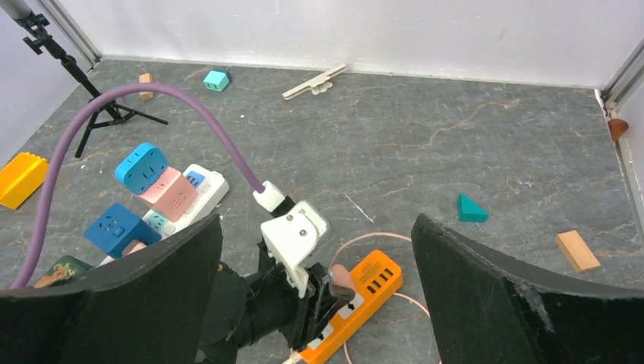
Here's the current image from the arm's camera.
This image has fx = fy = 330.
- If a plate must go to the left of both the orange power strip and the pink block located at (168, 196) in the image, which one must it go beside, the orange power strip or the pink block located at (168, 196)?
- The pink block
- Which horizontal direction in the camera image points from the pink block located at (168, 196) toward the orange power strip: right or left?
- Right
